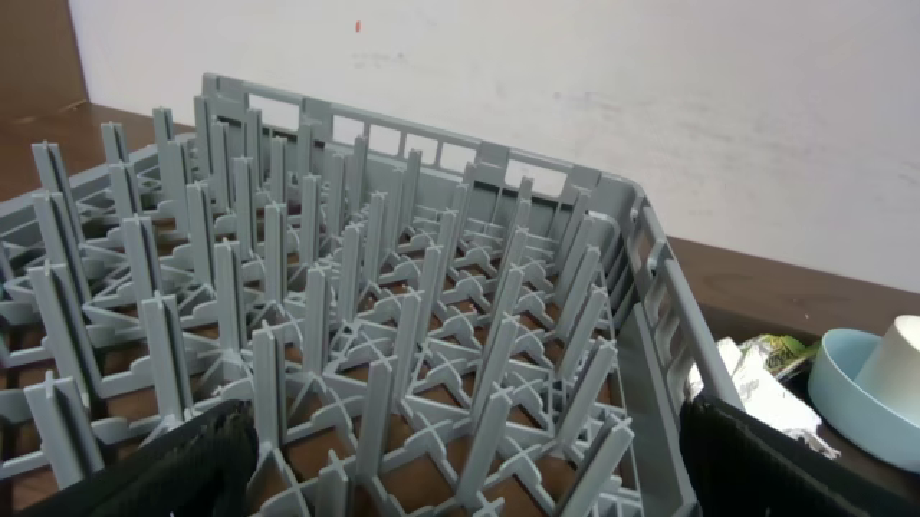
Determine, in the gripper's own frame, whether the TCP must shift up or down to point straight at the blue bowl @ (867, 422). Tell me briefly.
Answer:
It's down in the gripper's frame.
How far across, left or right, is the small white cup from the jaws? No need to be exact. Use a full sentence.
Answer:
The lateral offset of the small white cup from the gripper fingertips is 13 inches to the right.
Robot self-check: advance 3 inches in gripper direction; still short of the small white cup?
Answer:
yep
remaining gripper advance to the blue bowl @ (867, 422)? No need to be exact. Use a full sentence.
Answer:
For the fingertips to be even with the blue bowl, the arm must advance 7 inches.
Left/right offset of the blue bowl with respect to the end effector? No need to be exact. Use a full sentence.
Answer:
The left/right displacement of the blue bowl relative to the tool tip is 12 inches to the right.
